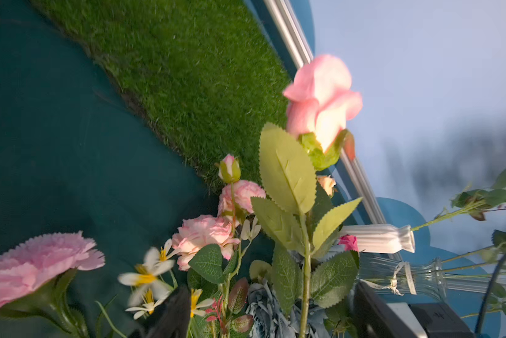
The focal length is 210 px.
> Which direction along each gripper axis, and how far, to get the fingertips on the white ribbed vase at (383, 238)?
0.229 m to the right; 0.225 m down; 0.254 m forward
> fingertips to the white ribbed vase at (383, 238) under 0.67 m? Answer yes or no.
yes
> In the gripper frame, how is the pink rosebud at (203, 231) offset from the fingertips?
0.075 m to the left; 0.071 m down; 0.110 m forward
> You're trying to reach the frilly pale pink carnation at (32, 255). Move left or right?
left
